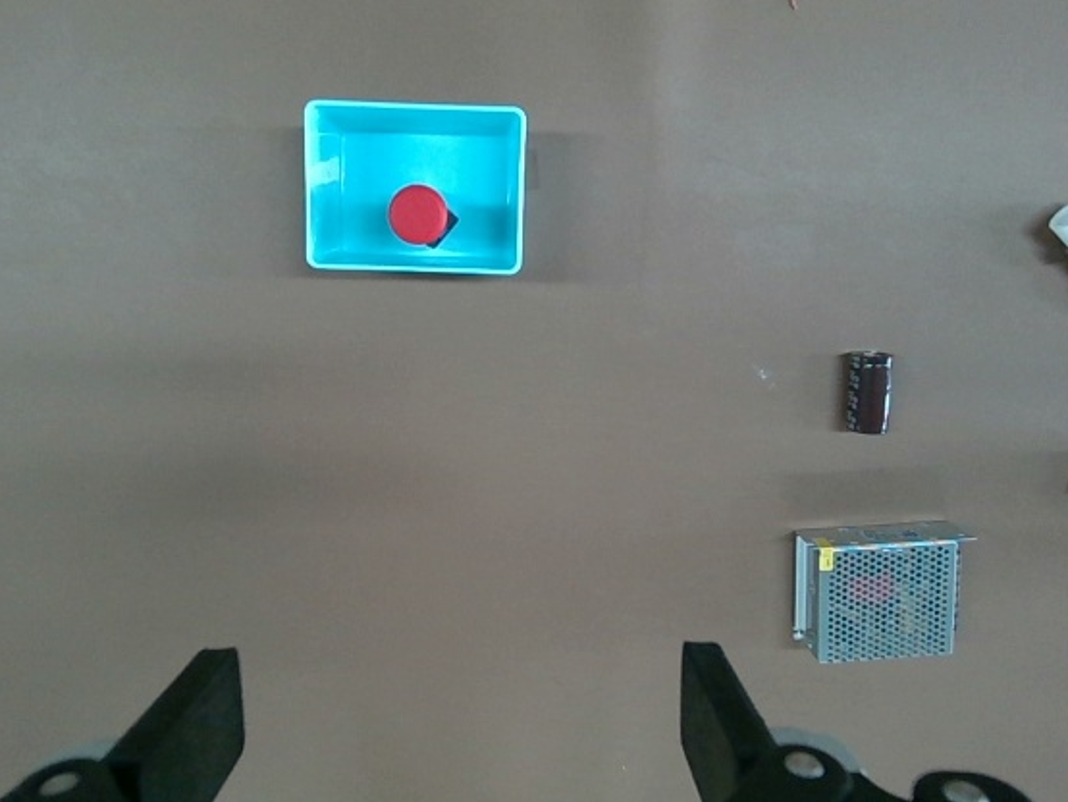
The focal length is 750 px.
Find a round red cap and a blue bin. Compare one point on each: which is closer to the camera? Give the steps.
Round red cap: pixel (419, 209), depth ≈ 48.5 cm
Blue bin: pixel (367, 149), depth ≈ 55.4 cm
Comparison: 48.5 < 55.4
Closer to the camera: round red cap
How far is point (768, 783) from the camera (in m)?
0.101
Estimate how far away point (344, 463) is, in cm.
59.6
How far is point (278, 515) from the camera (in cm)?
60.2
